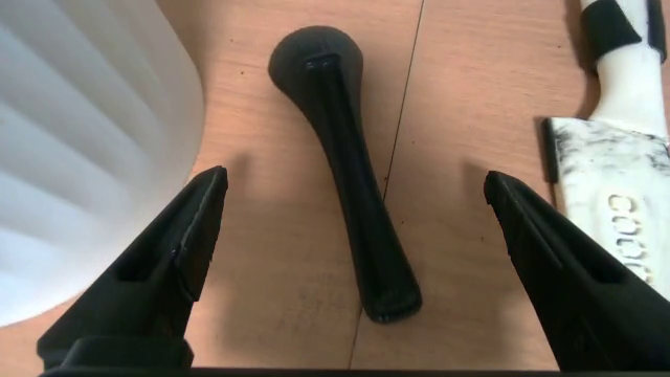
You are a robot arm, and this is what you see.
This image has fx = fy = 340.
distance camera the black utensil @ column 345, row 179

144 millimetres

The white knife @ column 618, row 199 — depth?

137 millimetres

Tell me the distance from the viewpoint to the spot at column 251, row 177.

165 millimetres

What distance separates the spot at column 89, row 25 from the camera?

95 millimetres

